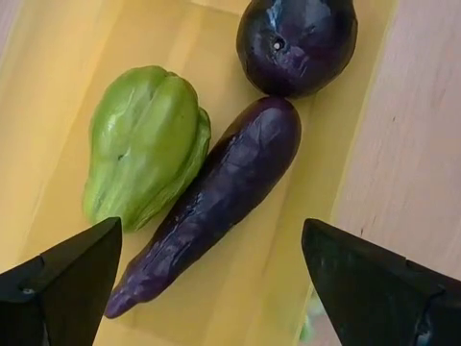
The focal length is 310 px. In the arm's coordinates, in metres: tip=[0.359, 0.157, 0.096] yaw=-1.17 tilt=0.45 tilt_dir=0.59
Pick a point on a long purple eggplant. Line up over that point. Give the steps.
Long purple eggplant: pixel (213, 203)
Going straight down, the gripper lands at: (216, 221)
Error right in the picture ≈ -0.001 m
Error up in the picture ≈ 0.010 m
Picture right, in the arm's axes = (cos(yaw), sin(yaw)) = (cos(-1.17), sin(-1.17)) = (0.390, -0.921)
Picture up, in the arm's axes = (-sin(yaw), cos(yaw)) = (0.921, 0.390)
Move = error right × picture right + error up × picture up = -0.001 × (0.390, -0.921) + 0.010 × (0.921, 0.390) = (0.009, 0.005) m
Target = tip + move = (0.359, 0.157) + (0.009, 0.005) = (0.368, 0.162) m
Distance to move = √(0.009² + 0.005²) = 0.010 m
Lined up before the move (within 0.02 m)? 0.010 < 0.02, so yes
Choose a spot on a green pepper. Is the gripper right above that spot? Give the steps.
Green pepper: pixel (144, 144)
Going straight down, the gripper lands at: (216, 221)
Error right in the picture ≈ -0.037 m
Error up in the picture ≈ 0.041 m
Picture right, in the arm's axes = (cos(yaw), sin(yaw)) = (cos(-1.17), sin(-1.17)) = (0.390, -0.921)
Picture up, in the arm's axes = (-sin(yaw), cos(yaw)) = (0.921, 0.390)
Move = error right × picture right + error up × picture up = -0.037 × (0.390, -0.921) + 0.041 × (0.921, 0.390) = (0.023, 0.050) m
Target = tip + move = (0.359, 0.157) + (0.023, 0.050) = (0.382, 0.207) m
Distance to move = √(0.023² + 0.050²) = 0.055 m
Lined up (within 0.02 m)? 0.055 ≥ 0.02, so no
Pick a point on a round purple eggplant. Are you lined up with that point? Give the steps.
Round purple eggplant: pixel (297, 43)
Going straight down, the gripper lands at: (216, 221)
Error right in the picture ≈ 0.044 m
Error up in the picture ≈ 0.094 m
Picture right, in the arm's axes = (cos(yaw), sin(yaw)) = (cos(-1.17), sin(-1.17)) = (0.390, -0.921)
Picture up, in the arm's axes = (-sin(yaw), cos(yaw)) = (0.921, 0.390)
Move = error right × picture right + error up × picture up = 0.044 × (0.390, -0.921) + 0.094 × (0.921, 0.390) = (0.104, -0.004) m
Target = tip + move = (0.359, 0.157) + (0.104, -0.004) = (0.463, 0.153) m
Distance to move = √(0.104² + (-0.004)²) = 0.104 m
Lined up (within 0.02 m)? 0.104 ≥ 0.02, so no
